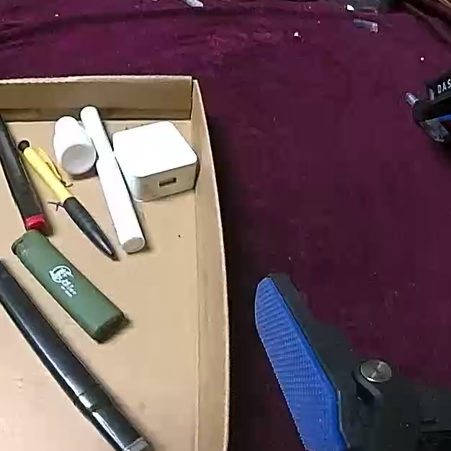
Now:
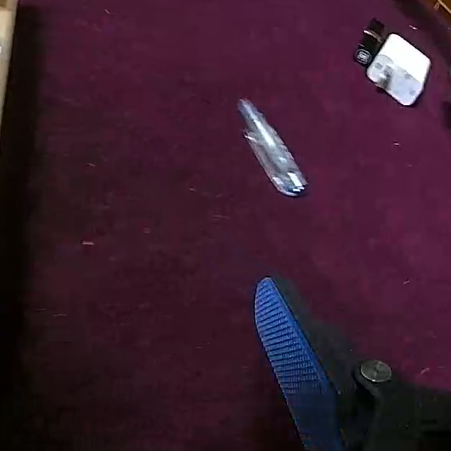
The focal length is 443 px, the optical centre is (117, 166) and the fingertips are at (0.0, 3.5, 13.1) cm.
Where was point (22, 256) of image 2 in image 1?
[247, 345]
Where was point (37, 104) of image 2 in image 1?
[231, 209]
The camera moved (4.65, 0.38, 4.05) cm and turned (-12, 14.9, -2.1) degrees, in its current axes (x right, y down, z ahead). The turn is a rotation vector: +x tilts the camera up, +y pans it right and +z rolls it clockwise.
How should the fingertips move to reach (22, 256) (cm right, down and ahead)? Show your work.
Same point in image 1: (247, 345)
Lens distortion: too large to triangulate
Depth by eye ≈ 19.0 cm
Right of the camera ≈ -4.2 cm
Down from the camera ≈ 4.0 cm
Offset = (right, down, depth) - fingertips = (-4.2, 4.0, 19.0) - (0.0, 3.5, 13.1) = (-4.2, 0.5, 5.9) cm
Is that point where the fingertips would close? no
